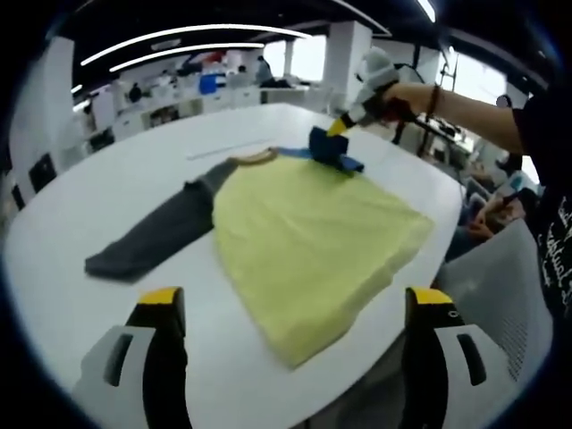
Any idea how far the surface at (356, 60) is from the surface at (340, 81)? Give it in m. Round it. Format: JSON
=> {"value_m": 0.7}
Compute the depth of the surface at (340, 69) in camera coordinates. Give it in m. Round it. Format: JSON
=> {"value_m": 3.3}
How much farther off is the surface at (289, 47) than the surface at (350, 91)? Give it in m. Round it. Format: JSON
=> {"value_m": 0.7}
Roughly how much farther back than the surface at (330, 186) is the surface at (452, 169)? Give it in m. Round it. Format: JSON
=> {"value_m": 0.9}
What's the camera's distance to the surface at (340, 81)? Give it in m. Round it. Format: JSON
=> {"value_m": 3.5}
